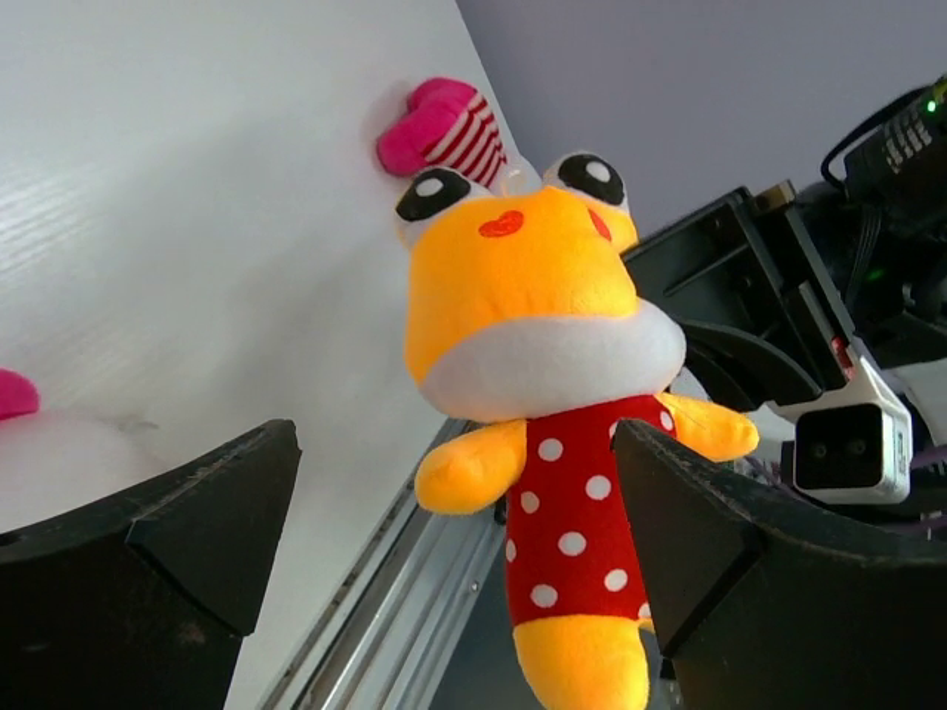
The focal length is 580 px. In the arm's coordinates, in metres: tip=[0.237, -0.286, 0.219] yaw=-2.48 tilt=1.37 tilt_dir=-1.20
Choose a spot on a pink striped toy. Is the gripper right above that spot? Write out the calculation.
Pink striped toy: at (444, 130)
Spot straight below the gripper: (97, 487)
Error right in the picture ~ 0.169 m
Error up in the picture ~ 0.288 m
Picture right, in the arm's axes = (cos(yaw), sin(yaw)) = (cos(-2.48), sin(-2.48)) = (-0.789, -0.614)
Picture up, in the arm's axes = (-sin(yaw), cos(yaw)) = (0.614, -0.789)
Move = error right * picture right + error up * picture up = 0.169 * (-0.789, -0.614) + 0.288 * (0.614, -0.789) = (0.043, -0.331) m
Goal = tip + move = (0.237, -0.286) + (0.043, -0.331) = (0.280, -0.617) m
Length of the move = sqrt(0.043**2 + (-0.331)**2) = 0.334 m
Lined up (within 0.02 m)? 0.334 >= 0.02, so no
